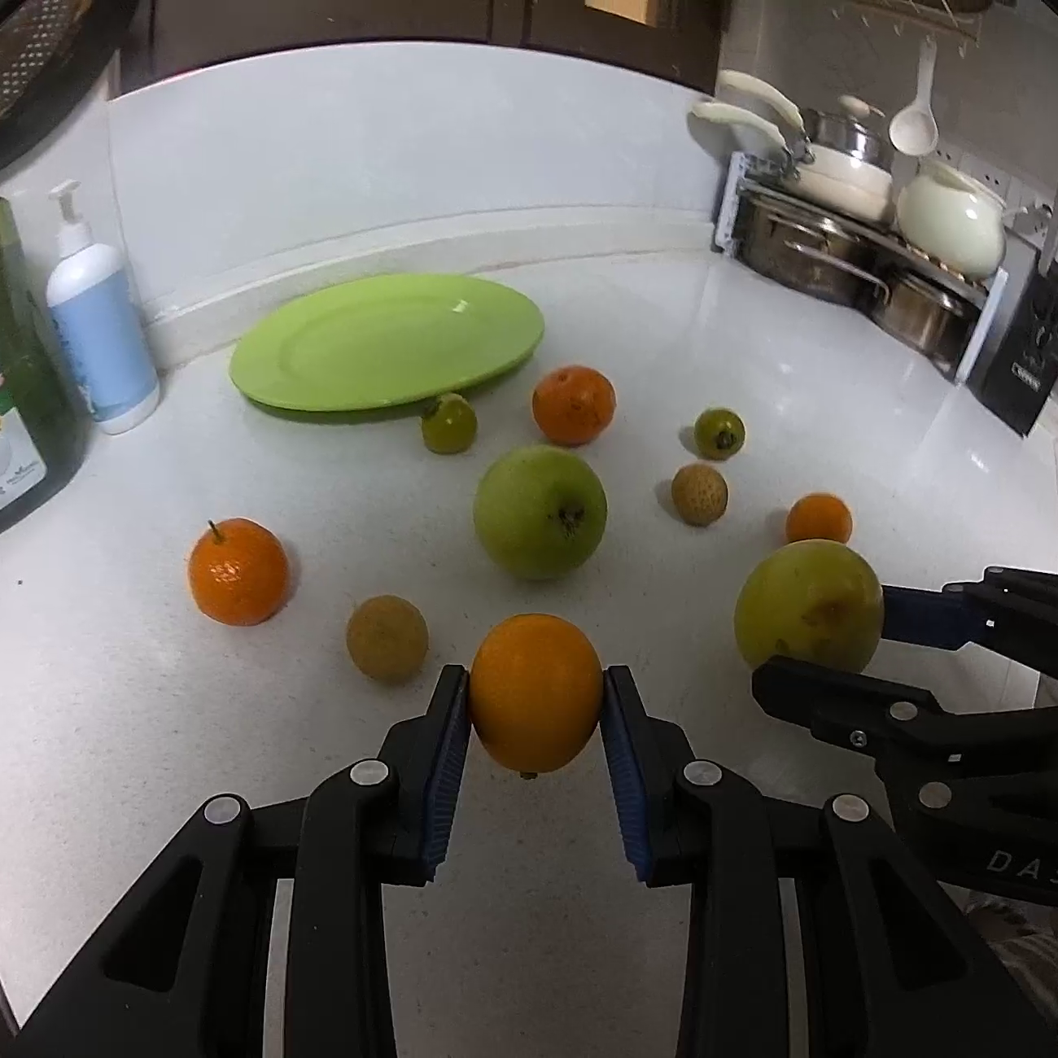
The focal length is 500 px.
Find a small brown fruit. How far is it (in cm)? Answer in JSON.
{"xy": [386, 637], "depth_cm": 15.0}
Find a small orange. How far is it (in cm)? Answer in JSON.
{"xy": [819, 518], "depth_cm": 19.7}
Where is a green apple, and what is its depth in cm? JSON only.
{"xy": [541, 512], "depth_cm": 16.7}
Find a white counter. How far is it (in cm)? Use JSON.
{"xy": [826, 367], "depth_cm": 37.3}
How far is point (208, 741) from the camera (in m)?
0.140
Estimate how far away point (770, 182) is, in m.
0.490
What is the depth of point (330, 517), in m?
0.213
